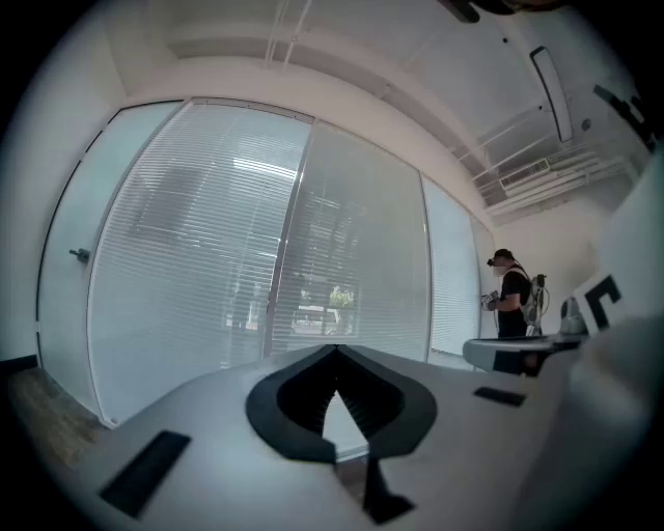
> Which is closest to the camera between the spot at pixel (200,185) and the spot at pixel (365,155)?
spot at pixel (200,185)
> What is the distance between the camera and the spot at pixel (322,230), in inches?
36.0
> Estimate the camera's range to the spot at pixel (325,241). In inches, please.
35.9
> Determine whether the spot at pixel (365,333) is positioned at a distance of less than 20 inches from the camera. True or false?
False
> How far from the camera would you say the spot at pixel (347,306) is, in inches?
35.4
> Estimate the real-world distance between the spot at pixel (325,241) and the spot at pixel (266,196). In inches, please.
16.8
